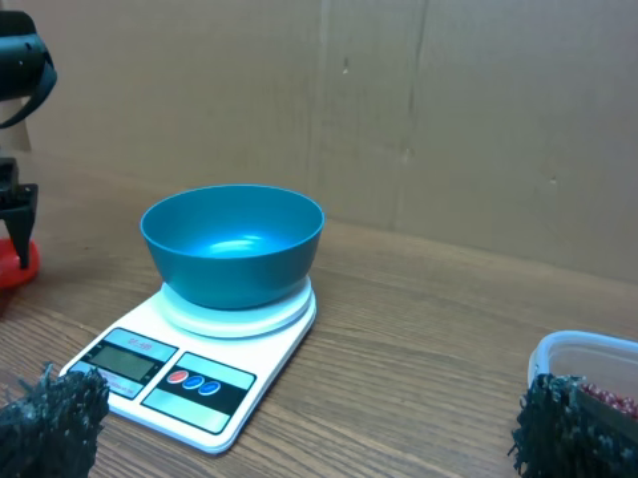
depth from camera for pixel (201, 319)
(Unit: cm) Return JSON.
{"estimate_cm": 36.3}
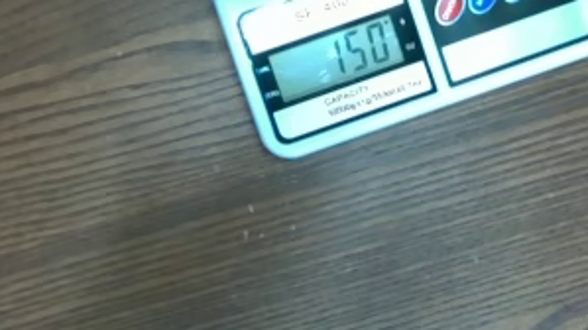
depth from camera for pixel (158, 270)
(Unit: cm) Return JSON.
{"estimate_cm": 27.8}
